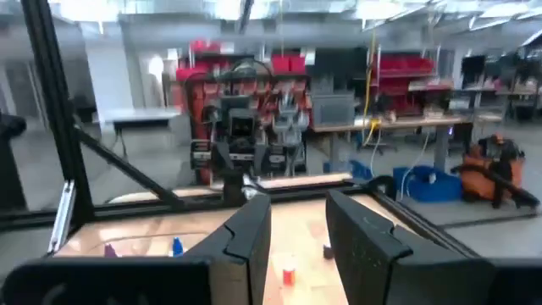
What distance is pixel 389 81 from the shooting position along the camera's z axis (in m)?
3.37

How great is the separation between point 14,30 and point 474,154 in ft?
15.86

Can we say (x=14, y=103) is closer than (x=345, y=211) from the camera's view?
No

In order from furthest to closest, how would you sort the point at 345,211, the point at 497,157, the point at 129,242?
1. the point at 497,157
2. the point at 129,242
3. the point at 345,211

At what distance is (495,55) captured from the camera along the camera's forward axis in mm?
3658

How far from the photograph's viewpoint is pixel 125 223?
0.63 metres

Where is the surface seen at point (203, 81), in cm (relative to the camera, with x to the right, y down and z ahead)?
(-57.9, -60.9, 231.3)

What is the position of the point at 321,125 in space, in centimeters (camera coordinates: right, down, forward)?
(37.6, -21.4, 209.3)

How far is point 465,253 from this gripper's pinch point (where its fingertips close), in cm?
47.6

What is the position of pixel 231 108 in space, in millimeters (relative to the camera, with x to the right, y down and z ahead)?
(-82, -92, 554)

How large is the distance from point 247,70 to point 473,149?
198.6 cm

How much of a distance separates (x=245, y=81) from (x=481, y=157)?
1992mm

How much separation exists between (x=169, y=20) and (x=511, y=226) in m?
3.87

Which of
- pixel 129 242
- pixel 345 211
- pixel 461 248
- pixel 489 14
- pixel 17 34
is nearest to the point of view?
pixel 345 211

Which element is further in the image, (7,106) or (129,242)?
(7,106)

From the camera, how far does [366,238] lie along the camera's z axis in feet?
0.23

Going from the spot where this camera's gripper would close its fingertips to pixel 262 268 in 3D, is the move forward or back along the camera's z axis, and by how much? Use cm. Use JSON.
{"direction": "back", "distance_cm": 3.2}

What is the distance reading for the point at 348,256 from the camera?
0.08 metres

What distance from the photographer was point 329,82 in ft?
11.72

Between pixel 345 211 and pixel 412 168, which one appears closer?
pixel 345 211

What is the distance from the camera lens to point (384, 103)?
101.99 inches

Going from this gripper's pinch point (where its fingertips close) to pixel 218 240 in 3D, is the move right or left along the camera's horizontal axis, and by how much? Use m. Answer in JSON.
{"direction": "left", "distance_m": 0.023}

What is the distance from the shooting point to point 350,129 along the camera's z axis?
6.836 feet

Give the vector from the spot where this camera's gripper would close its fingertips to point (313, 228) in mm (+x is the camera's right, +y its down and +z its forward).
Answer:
(78, 140, 474)

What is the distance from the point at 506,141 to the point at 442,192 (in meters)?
0.59

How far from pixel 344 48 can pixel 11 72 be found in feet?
13.02

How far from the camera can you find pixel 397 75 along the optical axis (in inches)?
131.82
